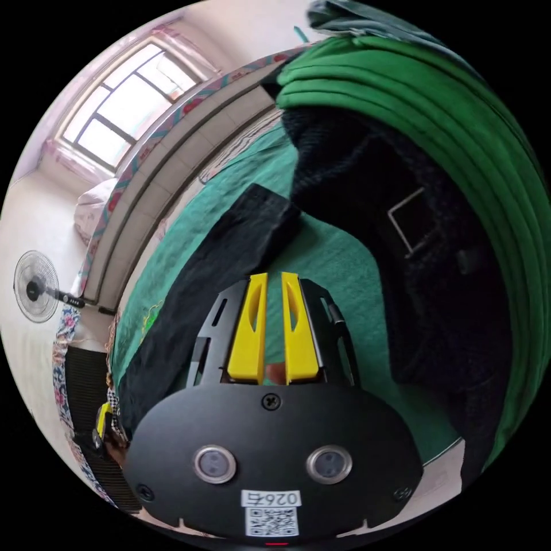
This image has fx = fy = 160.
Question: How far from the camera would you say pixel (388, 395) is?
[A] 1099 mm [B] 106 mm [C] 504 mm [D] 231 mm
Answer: [B] 106 mm

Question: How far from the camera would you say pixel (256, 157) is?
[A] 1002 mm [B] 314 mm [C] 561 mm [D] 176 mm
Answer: [B] 314 mm

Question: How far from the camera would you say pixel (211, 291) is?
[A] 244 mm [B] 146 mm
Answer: [A] 244 mm

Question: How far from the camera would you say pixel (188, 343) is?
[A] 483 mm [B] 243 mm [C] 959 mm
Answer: [B] 243 mm

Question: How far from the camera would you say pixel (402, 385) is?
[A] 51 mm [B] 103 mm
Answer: [B] 103 mm

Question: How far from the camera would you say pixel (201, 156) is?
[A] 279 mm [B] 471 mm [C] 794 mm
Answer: [C] 794 mm

